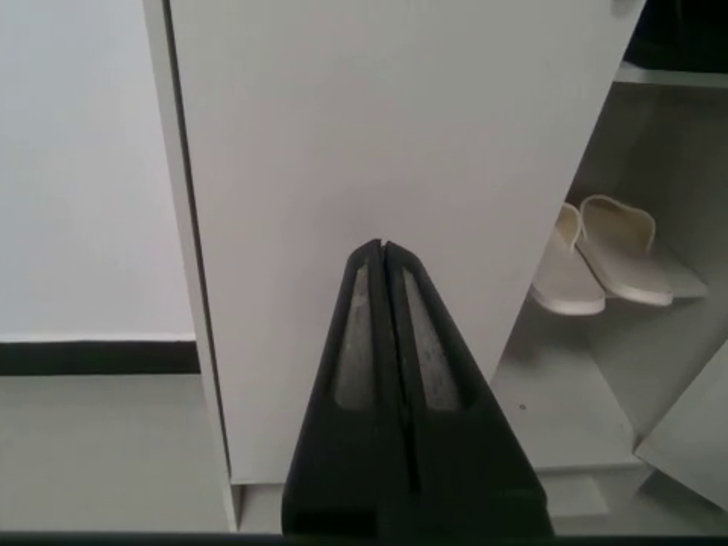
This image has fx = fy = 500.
(1) What's the camera's distance to the spot at pixel 166,399 (cm)?
Solution: 64.9 centimetres
(2) Give me the depth of the spot at pixel 571,373. (in cm)
Solution: 61.1 centimetres
(3) Give me the depth of the spot at pixel 508,264. (in cm)
Solution: 32.0 centimetres
(4) The spot at pixel 589,304 — depth (cm)?
Solution: 39.6 centimetres
